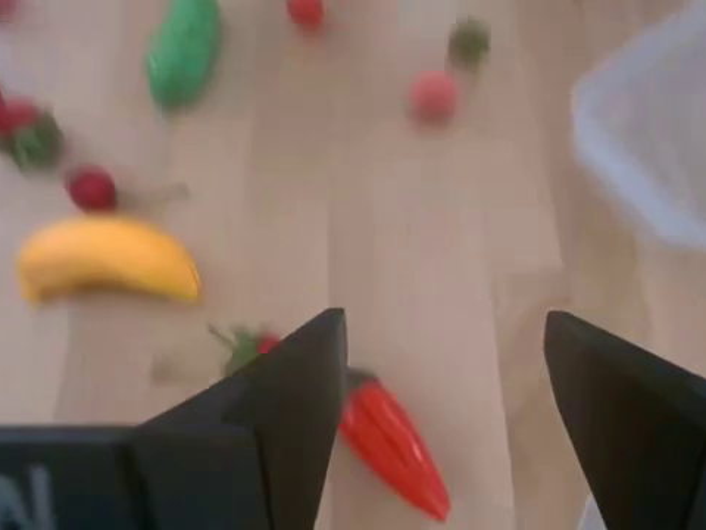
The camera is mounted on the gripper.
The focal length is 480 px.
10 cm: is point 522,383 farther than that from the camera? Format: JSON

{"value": true}

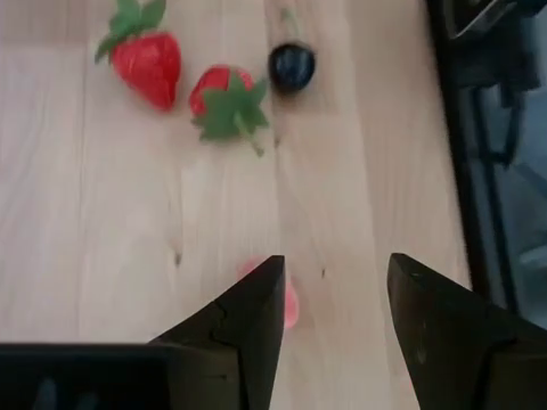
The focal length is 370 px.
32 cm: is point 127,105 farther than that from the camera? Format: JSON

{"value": false}

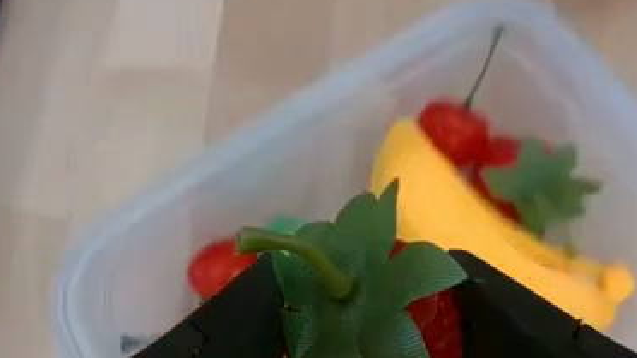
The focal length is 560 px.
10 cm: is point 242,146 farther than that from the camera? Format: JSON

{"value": true}

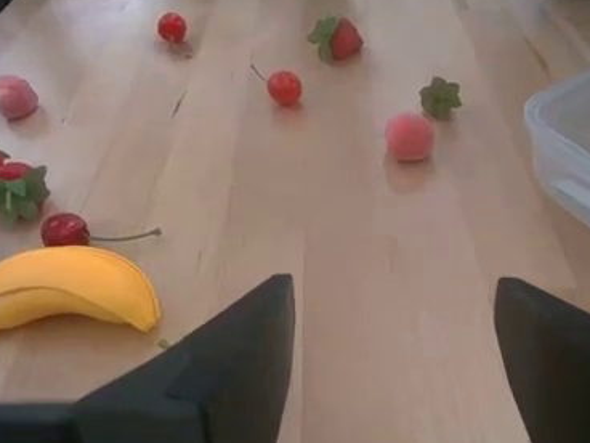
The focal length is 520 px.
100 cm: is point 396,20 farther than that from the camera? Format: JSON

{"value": false}

